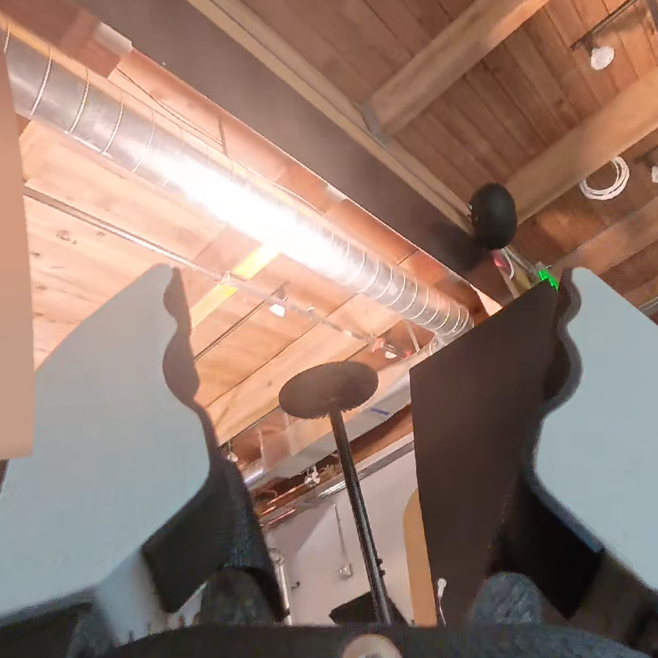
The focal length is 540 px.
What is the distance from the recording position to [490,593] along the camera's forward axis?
0.200 ft

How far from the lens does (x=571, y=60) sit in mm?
2918

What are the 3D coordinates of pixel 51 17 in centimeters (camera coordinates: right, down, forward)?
(-112.9, -130.0, 226.2)

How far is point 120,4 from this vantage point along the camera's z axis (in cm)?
179.9

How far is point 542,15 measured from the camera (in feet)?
8.738

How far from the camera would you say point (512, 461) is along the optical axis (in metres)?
0.677

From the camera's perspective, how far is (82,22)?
216.1 cm

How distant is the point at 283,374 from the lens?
4620mm

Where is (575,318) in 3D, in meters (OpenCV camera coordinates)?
(0.048, -0.003, 0.101)

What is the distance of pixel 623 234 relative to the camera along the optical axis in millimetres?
4143

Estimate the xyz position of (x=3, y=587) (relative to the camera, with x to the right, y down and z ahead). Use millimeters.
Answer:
(-35, 28, 65)

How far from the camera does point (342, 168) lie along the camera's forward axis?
2537 millimetres
